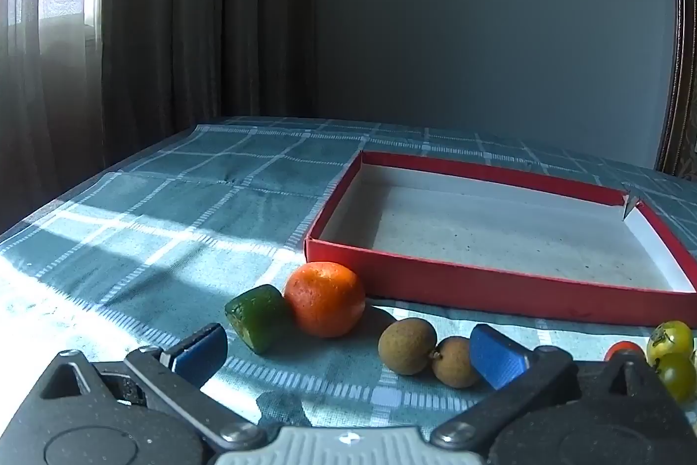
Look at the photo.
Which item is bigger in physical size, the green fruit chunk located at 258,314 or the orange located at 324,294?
the orange

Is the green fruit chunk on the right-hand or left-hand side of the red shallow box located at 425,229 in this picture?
left

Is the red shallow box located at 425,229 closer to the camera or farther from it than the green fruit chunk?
farther

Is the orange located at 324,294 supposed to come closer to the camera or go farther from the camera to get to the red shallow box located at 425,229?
farther

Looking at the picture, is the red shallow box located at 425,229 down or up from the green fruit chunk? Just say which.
up

